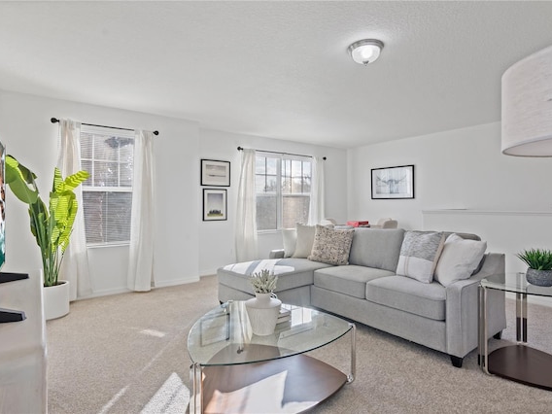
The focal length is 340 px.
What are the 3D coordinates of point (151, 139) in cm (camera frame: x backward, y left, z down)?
(-470, 172, -93)

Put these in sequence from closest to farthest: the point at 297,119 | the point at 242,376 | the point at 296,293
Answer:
the point at 242,376 → the point at 296,293 → the point at 297,119

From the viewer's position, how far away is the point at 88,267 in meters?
4.25

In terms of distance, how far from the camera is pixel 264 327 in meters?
2.14

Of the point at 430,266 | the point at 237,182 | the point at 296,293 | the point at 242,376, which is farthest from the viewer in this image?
the point at 237,182

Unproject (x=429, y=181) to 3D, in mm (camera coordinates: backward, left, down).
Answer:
(-6121, -2730, -460)

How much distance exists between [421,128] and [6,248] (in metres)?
5.94

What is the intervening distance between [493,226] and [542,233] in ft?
2.02

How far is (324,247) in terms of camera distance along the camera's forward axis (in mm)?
4025

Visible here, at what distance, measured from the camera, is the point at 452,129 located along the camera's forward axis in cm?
570

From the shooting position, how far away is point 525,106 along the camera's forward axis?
0.79 metres

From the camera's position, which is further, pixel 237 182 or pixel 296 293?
pixel 237 182

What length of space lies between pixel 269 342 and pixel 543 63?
1818mm

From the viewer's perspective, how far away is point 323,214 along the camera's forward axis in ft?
23.0

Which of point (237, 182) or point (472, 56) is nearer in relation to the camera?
point (472, 56)

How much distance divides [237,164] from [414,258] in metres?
3.68

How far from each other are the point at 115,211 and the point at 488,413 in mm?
4389

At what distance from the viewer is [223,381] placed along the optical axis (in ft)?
7.30

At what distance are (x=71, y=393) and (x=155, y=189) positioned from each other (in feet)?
9.88

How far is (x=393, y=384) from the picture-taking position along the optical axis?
2.23 meters

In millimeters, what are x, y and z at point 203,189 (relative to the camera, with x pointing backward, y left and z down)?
(-5559, 1176, -292)

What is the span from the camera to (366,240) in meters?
3.89

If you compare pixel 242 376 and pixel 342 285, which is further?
pixel 342 285
